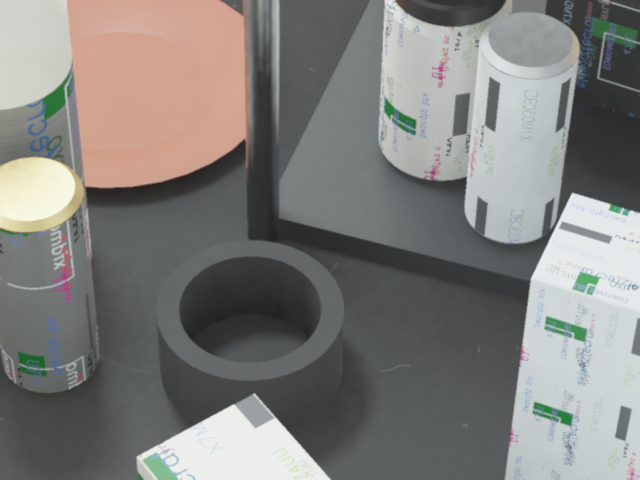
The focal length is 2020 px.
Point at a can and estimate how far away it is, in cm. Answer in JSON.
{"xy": [45, 278], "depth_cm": 102.7}
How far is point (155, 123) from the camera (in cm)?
124.0
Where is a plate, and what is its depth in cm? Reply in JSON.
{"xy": [156, 87], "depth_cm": 126.3}
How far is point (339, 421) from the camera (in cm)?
108.7
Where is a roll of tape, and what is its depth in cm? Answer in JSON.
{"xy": [251, 292], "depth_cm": 112.5}
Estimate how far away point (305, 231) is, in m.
1.169
